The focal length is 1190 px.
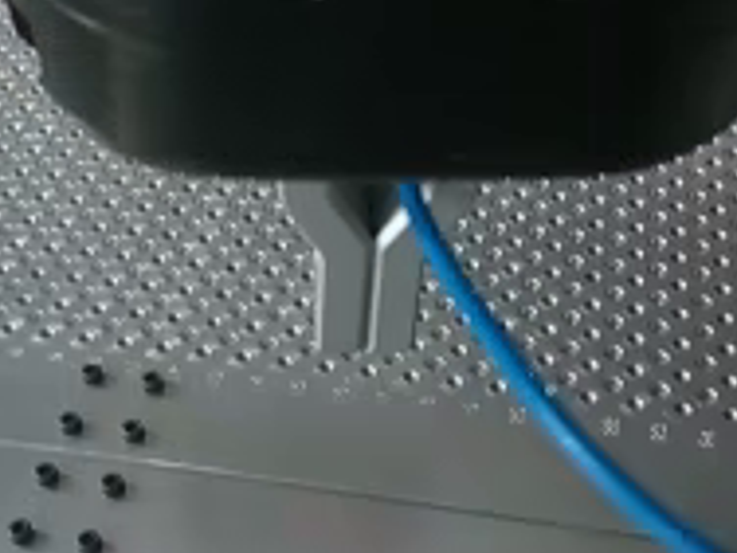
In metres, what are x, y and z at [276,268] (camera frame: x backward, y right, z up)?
(-0.607, -0.047, 0.004)

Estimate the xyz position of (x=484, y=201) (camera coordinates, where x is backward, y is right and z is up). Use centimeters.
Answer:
(-64.5, 6.2, 4.0)

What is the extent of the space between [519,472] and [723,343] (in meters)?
0.125

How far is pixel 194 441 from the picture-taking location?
524mm

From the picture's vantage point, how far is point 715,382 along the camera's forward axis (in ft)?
1.804

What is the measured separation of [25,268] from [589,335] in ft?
0.940

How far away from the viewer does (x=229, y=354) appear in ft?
1.846

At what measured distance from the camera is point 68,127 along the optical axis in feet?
2.291

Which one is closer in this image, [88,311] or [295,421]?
[295,421]

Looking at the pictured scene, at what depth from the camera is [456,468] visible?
1.686ft

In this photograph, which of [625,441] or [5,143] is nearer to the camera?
[625,441]

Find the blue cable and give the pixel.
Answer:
(605, 472)

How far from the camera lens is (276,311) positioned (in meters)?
0.584

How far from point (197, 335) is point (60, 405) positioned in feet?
0.245

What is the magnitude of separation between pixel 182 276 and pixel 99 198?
0.083m

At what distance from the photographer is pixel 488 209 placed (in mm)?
639

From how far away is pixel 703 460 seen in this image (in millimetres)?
518
